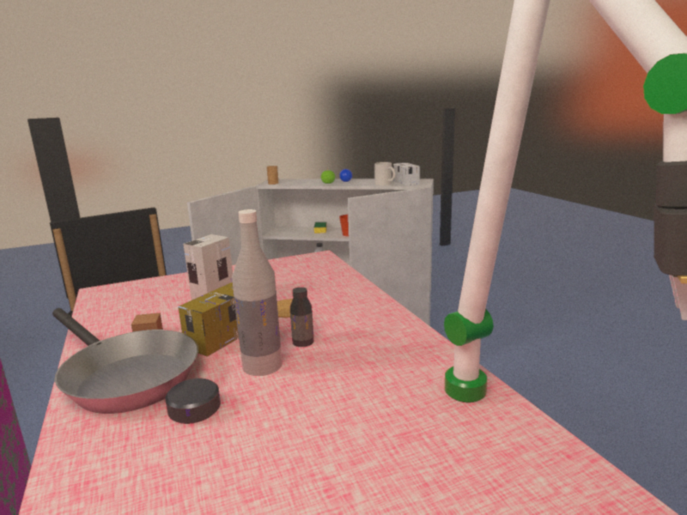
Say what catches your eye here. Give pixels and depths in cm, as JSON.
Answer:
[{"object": "bottle", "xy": [256, 303], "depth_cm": 86.9}, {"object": "can", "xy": [192, 401], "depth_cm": 78.6}, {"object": "box", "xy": [208, 263], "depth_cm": 116.5}, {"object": "pan", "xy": [124, 367], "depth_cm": 95.2}]

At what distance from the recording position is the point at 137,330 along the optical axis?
1.055m

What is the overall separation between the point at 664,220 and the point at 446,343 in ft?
1.926

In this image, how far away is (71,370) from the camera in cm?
90.1

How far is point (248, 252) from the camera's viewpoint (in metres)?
0.860

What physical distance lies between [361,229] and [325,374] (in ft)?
3.489

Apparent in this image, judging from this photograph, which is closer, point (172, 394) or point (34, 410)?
point (172, 394)

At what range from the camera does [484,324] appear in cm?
78.6

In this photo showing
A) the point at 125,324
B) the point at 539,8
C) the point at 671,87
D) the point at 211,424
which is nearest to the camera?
the point at 671,87

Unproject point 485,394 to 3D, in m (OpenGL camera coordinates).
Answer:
(0.235, -0.227, -0.823)

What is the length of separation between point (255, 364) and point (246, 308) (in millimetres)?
111

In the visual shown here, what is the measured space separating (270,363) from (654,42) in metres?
0.734

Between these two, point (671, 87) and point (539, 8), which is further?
point (539, 8)

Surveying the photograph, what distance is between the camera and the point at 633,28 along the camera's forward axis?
1.576ft

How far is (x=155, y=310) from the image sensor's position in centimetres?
121.5

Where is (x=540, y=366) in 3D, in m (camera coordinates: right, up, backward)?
(0.965, -0.536, -2.435)

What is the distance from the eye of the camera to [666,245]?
465 millimetres

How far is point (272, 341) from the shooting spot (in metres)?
0.905
